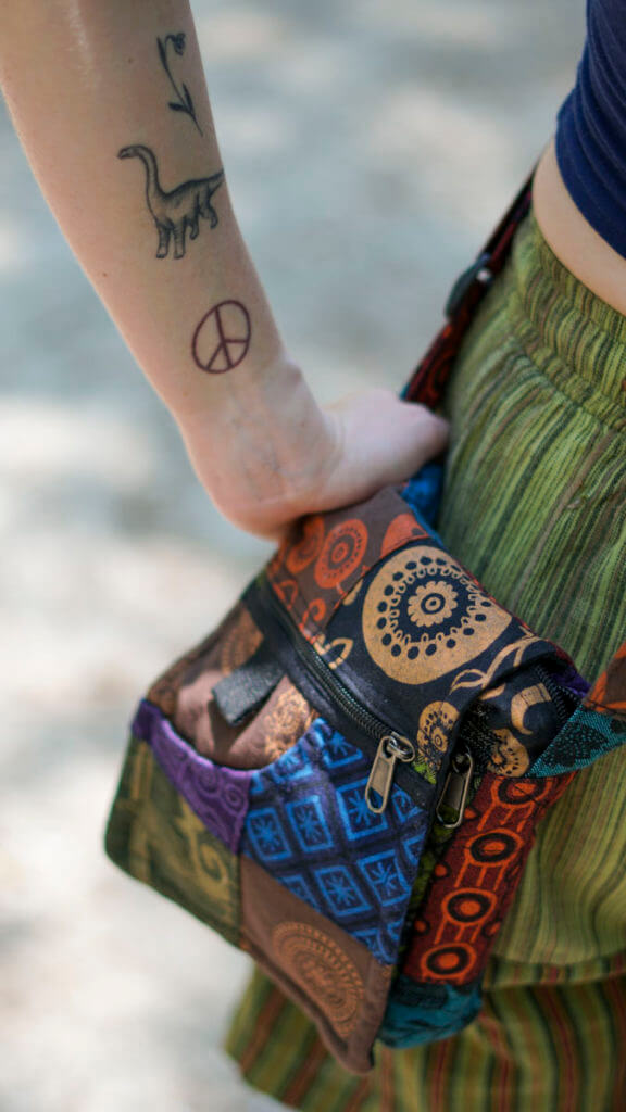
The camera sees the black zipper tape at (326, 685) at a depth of 791 millimeters.
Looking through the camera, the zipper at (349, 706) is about 776 millimeters away.
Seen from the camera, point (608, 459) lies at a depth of 750 millimeters.
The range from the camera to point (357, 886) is 792 millimeters.
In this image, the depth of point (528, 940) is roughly 833 millimeters.
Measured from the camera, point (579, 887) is 805 millimeters away.
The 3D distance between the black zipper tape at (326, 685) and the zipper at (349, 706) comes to 20 millimeters.
